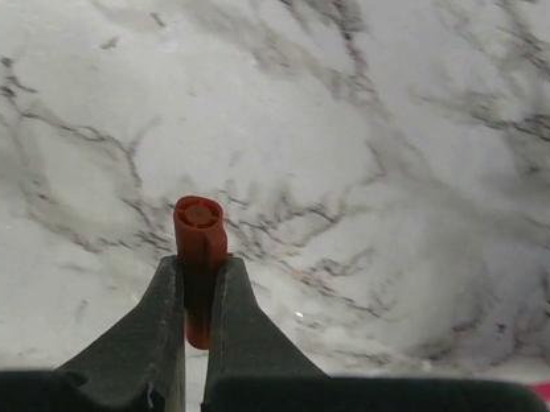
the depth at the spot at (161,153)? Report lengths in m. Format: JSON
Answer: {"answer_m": 0.217}
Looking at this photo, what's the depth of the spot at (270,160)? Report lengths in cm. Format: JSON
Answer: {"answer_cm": 23.4}
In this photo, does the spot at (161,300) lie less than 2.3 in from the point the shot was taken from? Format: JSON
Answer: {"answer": false}
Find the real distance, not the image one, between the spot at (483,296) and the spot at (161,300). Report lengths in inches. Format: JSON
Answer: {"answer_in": 9.0}
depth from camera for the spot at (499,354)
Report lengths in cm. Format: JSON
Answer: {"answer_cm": 31.2}
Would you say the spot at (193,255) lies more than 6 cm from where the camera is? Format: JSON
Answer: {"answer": true}
